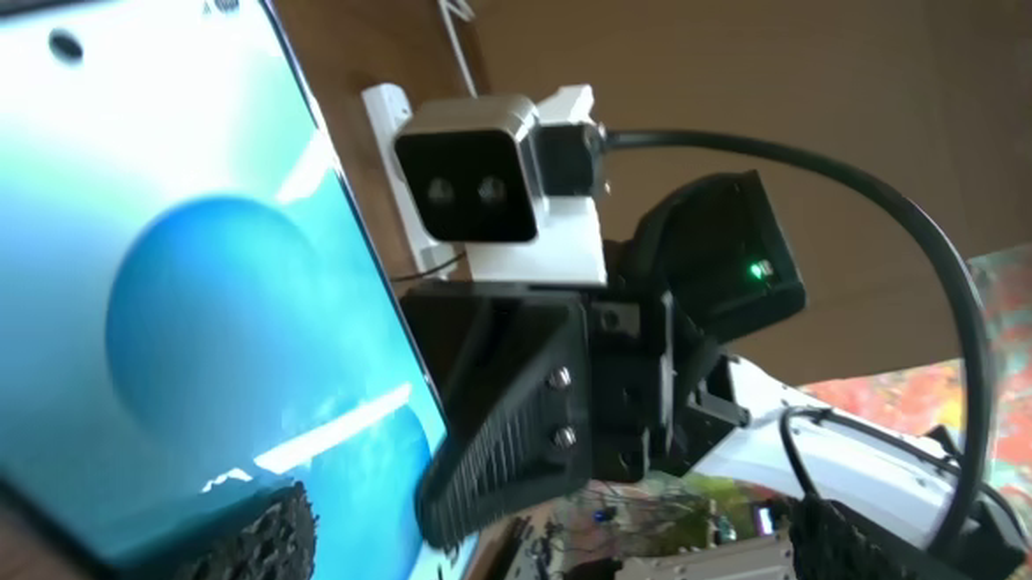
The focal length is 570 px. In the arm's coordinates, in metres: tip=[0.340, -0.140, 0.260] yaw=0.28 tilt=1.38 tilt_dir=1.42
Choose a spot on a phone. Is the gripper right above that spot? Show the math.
Phone: pixel (213, 372)
Where the gripper would land: (349, 548)
Gap right in the image ≈ -0.044 m
Gap up in the image ≈ 0.013 m
Image right, in the arm's axes = (cos(yaw), sin(yaw)) = (cos(0.28), sin(0.28)) = (0.961, 0.276)
Image up, in the arm's axes = (-sin(yaw), cos(yaw)) = (-0.276, 0.961)
Move = gap right × image right + gap up × image up = -0.044 × (0.961, 0.276) + 0.013 × (-0.276, 0.961) = (-0.046, 0.000) m
Goal = tip + move = (0.340, -0.140) + (-0.046, 0.000) = (0.294, -0.140) m
Length of the move = √((-0.046)² + 0.000²) = 0.046 m
Lined up (within 0.02 m)? 0.046 ≥ 0.02, so no
